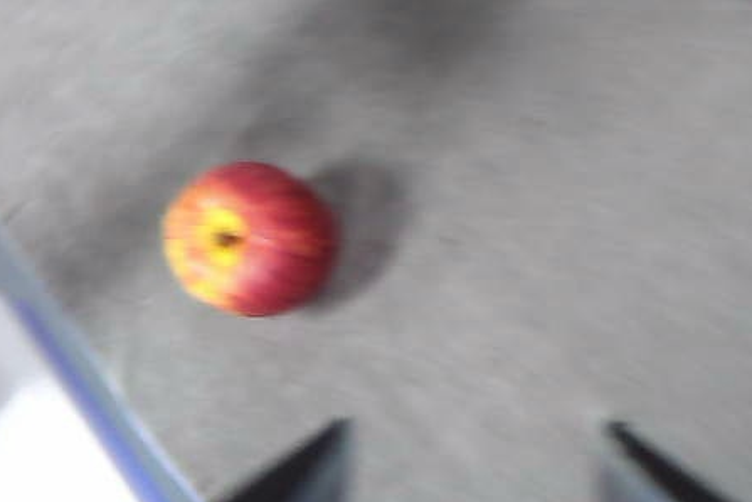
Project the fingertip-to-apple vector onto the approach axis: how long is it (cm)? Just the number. 20.8
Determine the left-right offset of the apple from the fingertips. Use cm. left by 10.1
